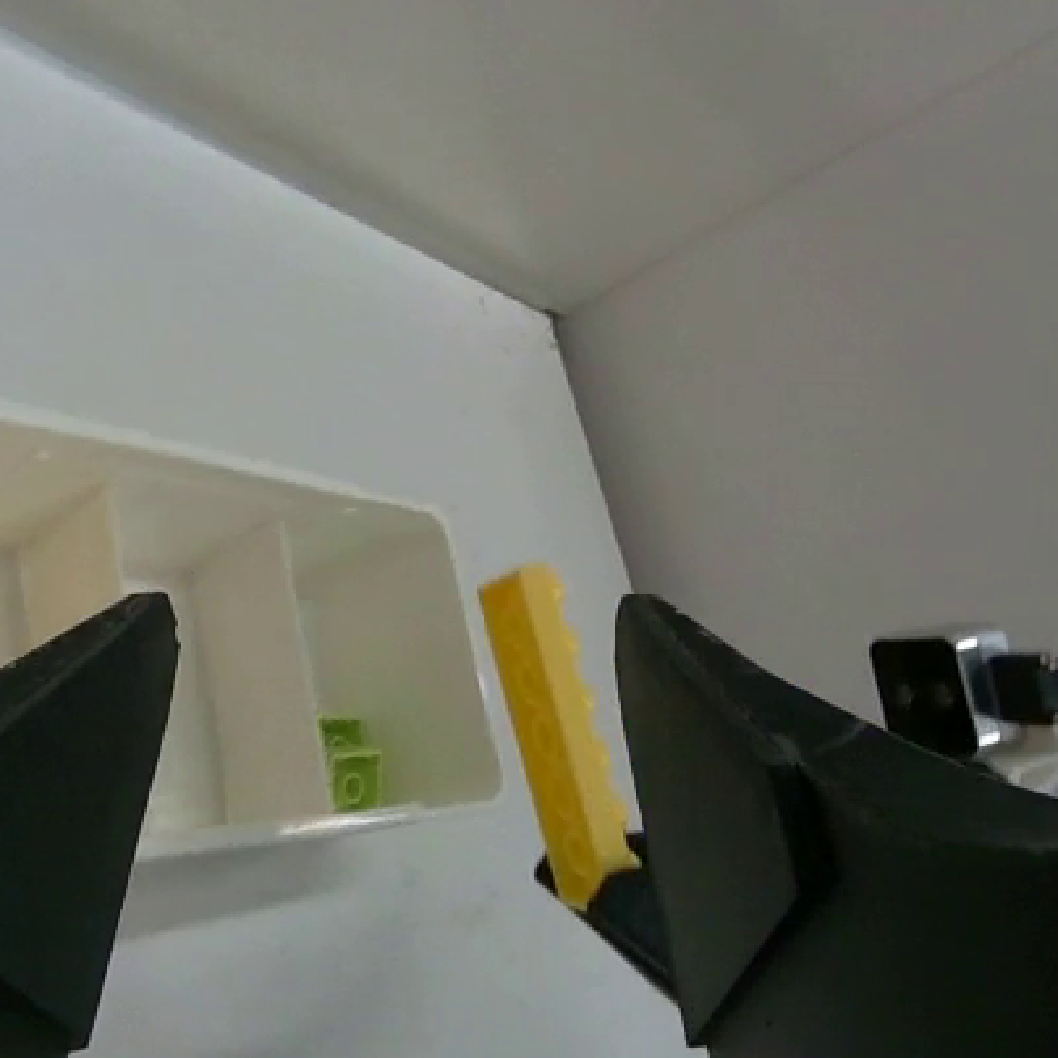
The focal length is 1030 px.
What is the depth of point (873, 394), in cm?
78.6
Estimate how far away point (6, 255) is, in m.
0.467
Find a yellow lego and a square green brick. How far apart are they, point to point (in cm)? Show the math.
Yellow lego: at (566, 766), depth ≈ 27.5 cm
Square green brick: at (357, 766), depth ≈ 45.8 cm
Offset in the image plane ≈ 8.6 cm
Depth offset = 45.8 - 27.5 = 18.3 cm
Total distance = √(offset in the image plane² + depth offset²) = √(8.6² + 18.3²) = 20.2 cm
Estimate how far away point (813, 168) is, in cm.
82.4
